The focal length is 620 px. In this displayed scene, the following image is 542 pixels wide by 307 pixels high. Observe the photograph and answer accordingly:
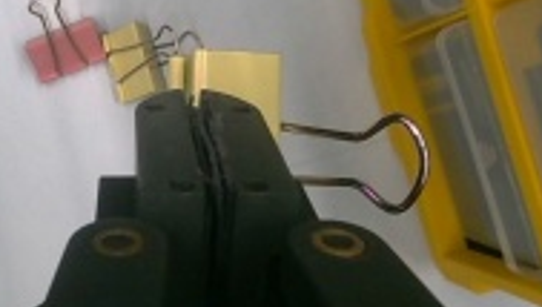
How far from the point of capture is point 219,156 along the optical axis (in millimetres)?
97

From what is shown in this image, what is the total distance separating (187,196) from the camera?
8.5 centimetres

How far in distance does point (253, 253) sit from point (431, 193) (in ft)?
0.965

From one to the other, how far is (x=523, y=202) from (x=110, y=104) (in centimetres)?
21.5

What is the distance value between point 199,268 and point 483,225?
0.925 feet

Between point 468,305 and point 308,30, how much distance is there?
187mm

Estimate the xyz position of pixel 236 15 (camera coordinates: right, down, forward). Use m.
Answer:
(-0.021, -0.082, 0.372)

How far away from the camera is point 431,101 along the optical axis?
35.2cm

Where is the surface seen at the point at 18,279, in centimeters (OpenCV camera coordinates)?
(-14.9, 7.6, 35.1)

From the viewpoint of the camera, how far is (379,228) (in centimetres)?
38.9

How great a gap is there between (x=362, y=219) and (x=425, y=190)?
41mm

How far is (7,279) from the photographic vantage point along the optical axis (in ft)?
1.146

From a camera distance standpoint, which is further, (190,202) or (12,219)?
(12,219)

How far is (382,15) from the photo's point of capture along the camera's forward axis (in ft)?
1.182

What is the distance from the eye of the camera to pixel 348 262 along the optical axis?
0.250 ft

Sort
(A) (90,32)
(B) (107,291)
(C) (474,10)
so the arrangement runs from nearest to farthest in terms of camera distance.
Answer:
(B) (107,291), (C) (474,10), (A) (90,32)

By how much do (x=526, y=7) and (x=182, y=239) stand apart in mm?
208

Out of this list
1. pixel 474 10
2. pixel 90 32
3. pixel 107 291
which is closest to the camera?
pixel 107 291

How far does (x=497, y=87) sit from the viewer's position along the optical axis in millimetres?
280

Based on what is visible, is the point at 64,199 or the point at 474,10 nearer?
the point at 474,10

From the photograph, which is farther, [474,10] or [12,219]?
[12,219]

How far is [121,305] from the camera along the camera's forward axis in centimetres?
6.4

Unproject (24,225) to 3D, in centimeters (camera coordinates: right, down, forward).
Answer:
(-14.5, 4.3, 35.1)
